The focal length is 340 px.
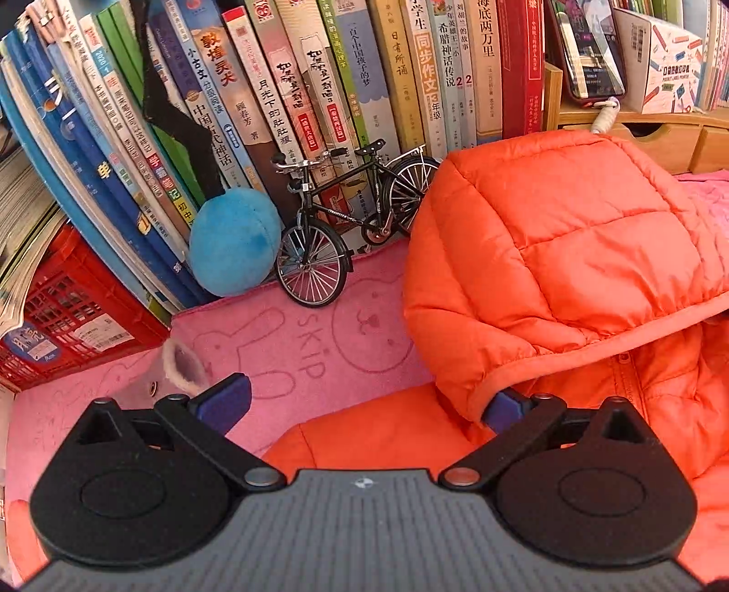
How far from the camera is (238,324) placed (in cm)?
25.8

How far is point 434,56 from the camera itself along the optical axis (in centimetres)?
19.0

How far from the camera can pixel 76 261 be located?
6.63 inches

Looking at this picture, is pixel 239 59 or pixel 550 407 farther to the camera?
pixel 239 59

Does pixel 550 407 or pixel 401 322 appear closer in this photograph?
pixel 550 407

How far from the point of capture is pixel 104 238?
18.0 cm

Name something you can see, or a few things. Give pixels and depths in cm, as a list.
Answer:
- bookshelf [319, 91]: 19.1 cm
- pink towel [292, 364]: 23.1 cm

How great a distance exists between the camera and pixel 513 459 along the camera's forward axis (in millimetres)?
66

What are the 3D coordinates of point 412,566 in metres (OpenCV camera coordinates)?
(0.007, 0.041, 0.038)

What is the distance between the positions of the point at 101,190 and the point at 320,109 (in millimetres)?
154

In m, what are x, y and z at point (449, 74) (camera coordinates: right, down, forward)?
(0.061, -0.157, 0.201)

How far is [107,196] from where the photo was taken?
0.543ft

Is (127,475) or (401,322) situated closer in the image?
(127,475)

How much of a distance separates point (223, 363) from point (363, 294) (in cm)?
12.0

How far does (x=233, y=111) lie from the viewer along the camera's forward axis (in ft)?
0.59

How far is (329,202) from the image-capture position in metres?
0.24

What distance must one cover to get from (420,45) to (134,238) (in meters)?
0.24

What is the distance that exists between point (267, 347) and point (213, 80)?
188 mm
